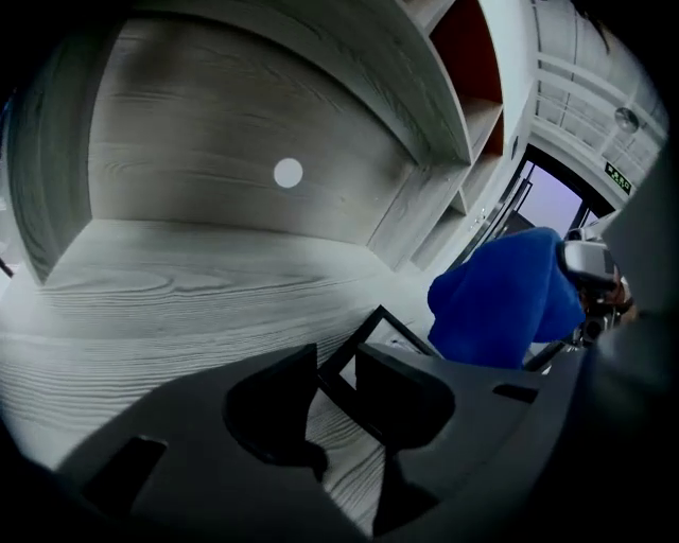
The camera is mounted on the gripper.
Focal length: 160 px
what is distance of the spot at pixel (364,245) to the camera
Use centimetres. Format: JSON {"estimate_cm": 48.0}
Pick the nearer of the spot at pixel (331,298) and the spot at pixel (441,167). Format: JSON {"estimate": "spot at pixel (331,298)"}
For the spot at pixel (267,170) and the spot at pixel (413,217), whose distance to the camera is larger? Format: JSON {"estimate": "spot at pixel (413,217)"}
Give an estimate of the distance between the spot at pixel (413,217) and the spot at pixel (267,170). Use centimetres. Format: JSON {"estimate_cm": 34.3}
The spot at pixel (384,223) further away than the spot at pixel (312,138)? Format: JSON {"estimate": true}
